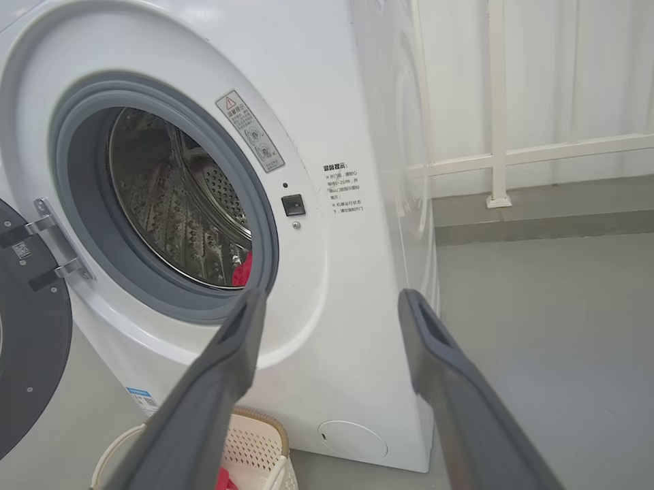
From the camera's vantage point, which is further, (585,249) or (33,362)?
(585,249)

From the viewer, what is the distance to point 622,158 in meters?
0.936

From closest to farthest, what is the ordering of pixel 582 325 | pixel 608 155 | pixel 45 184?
pixel 45 184 → pixel 582 325 → pixel 608 155

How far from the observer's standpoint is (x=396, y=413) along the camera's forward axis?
0.413 meters

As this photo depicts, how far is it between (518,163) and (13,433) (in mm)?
1201

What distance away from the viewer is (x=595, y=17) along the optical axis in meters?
0.748

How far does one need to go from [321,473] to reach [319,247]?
0.390 m

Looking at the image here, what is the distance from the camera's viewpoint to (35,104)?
36.8cm

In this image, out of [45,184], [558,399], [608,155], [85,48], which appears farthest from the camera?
[608,155]

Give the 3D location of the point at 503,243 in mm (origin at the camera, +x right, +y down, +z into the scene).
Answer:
(503, -3, 965)

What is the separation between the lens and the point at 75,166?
16.55 inches

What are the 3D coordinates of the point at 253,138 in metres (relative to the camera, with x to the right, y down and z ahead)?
(-0.068, -0.099, 0.310)

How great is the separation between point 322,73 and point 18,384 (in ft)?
1.808

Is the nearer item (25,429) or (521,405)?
(25,429)

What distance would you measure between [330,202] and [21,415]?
52.3 cm

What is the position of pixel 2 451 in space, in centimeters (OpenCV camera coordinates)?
(-44.0, 28.1, 42.4)

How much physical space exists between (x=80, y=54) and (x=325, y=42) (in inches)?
10.31

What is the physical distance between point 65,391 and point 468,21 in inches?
54.54

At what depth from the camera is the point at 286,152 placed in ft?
1.003

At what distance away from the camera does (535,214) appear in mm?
935

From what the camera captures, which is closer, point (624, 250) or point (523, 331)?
point (523, 331)

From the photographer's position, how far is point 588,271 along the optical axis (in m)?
0.781

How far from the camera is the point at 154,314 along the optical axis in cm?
50.7
